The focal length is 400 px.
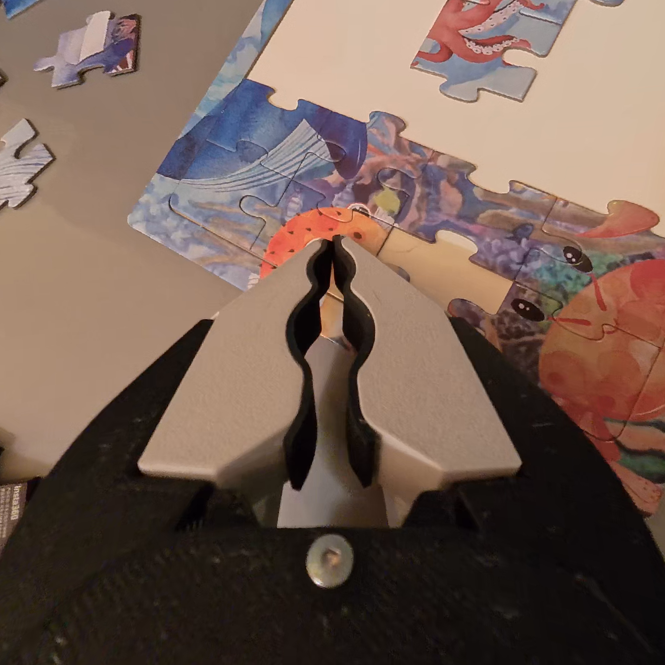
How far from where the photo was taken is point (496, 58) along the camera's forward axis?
0.14 m

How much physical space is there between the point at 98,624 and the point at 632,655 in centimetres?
5.8

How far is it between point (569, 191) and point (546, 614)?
0.434 feet

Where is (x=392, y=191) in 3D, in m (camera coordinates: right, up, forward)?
(0.024, 0.056, 0.148)

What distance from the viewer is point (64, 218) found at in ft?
0.60

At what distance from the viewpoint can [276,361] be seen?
8.6 centimetres

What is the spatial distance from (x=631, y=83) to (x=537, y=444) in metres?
0.14

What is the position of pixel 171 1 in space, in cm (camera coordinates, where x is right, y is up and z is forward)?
(-8.1, 17.0, 18.4)

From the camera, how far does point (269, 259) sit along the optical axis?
157 mm

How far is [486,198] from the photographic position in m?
0.14

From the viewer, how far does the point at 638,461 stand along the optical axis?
124mm

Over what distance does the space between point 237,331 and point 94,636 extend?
5.7cm

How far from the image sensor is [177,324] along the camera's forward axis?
0.535 ft

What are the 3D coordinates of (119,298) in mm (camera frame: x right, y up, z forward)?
(-90, 17, 170)

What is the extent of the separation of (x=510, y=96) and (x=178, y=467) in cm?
16.3

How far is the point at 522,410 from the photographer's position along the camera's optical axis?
0.251 ft

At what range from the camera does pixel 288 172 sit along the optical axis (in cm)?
15.9
